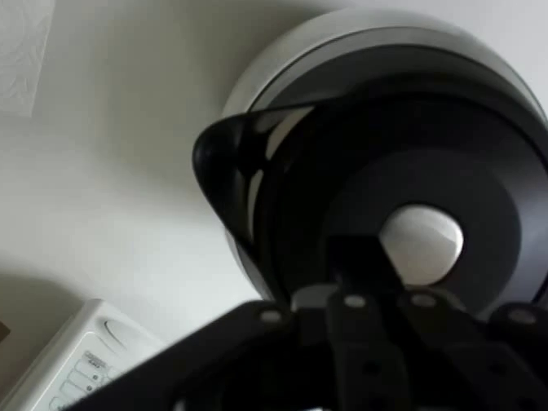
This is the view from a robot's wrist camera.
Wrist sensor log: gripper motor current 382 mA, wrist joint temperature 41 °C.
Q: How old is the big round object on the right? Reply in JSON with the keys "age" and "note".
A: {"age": null, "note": "The photo does not show how old it is, so I can't tell."}
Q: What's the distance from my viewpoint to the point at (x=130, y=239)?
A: 43.3 cm
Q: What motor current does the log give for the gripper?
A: The log gives a gripper motor current of 382 mA.
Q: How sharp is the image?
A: Rather soft and slightly blurry.
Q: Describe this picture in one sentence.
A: A dark gripper is seen from above near a round black and silver object that looks like a kettle, on a white surface with part of a white device with buttons in the lower left corner.
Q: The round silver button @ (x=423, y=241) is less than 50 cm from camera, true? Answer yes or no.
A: Yes
